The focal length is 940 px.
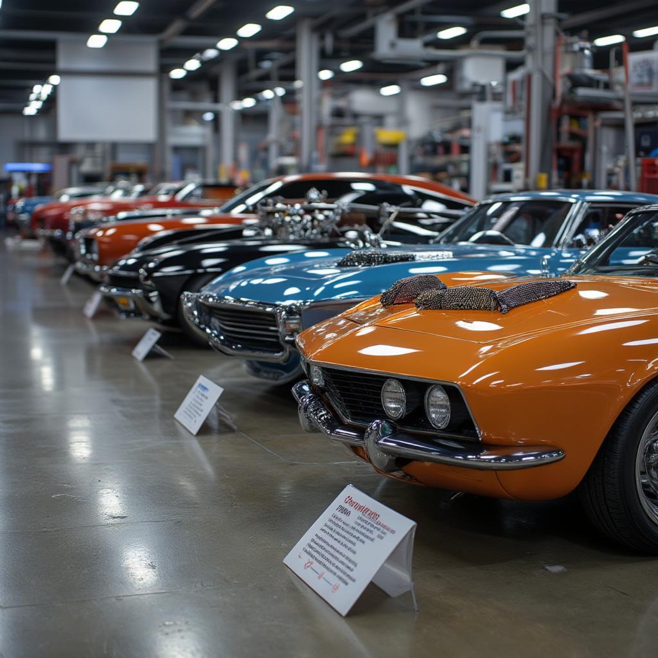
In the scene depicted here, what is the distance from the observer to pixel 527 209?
609 centimetres

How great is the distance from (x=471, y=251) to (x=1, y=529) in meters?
3.37

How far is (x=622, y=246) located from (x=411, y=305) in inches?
44.2

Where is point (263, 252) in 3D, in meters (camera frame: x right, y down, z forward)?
(-0.51, -0.59, 7.33)

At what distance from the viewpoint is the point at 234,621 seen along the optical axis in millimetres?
2729

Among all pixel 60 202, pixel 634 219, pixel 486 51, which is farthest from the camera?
pixel 486 51

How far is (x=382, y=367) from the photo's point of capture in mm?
3217

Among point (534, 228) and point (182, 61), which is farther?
point (182, 61)

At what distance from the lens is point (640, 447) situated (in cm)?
308

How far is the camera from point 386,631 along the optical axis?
2691mm

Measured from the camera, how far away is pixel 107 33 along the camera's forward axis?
71.9 feet

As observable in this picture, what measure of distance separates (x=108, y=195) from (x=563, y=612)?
64.4ft

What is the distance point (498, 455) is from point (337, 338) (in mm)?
883

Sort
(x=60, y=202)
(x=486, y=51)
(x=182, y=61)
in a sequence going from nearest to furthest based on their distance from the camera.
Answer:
1. (x=60, y=202)
2. (x=486, y=51)
3. (x=182, y=61)

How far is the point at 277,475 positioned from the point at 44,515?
1.06m

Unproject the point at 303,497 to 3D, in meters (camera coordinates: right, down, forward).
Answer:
(-0.11, 0.70, 3.92)

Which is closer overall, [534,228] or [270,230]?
[534,228]

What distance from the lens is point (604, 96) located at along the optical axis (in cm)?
1080

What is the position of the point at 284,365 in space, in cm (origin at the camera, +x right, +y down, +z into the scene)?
(-28, 23, 592)

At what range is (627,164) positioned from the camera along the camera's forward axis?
1039 centimetres

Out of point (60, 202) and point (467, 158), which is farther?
point (467, 158)

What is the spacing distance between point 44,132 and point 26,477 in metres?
45.6

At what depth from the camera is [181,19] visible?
830 inches
